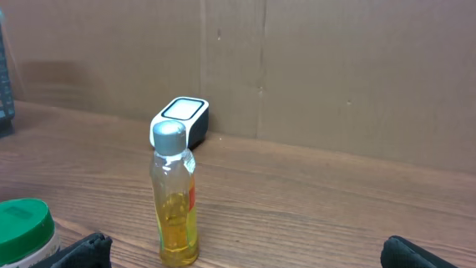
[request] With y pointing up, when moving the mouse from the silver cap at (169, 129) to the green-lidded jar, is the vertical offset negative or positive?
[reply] Negative.
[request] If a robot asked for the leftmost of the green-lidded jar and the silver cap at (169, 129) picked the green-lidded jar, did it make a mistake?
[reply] No.
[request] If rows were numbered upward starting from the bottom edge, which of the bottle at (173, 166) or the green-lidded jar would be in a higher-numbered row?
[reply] The bottle.
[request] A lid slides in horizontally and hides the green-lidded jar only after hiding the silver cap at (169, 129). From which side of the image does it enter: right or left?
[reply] Right.
